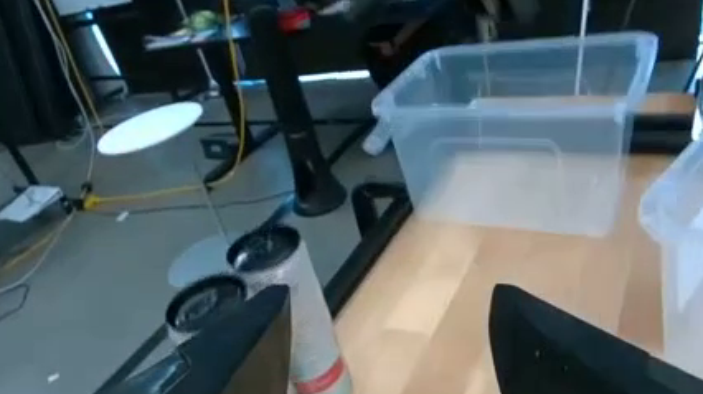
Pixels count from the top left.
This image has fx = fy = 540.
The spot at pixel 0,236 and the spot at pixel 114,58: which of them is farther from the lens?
The spot at pixel 114,58.
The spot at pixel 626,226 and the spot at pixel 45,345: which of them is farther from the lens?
The spot at pixel 45,345.
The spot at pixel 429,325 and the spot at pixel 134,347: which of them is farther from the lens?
The spot at pixel 134,347.
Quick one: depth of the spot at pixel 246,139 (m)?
3.2 m.
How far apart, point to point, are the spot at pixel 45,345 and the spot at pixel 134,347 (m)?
0.4 m.
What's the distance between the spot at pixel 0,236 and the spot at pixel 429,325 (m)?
3.2 m.
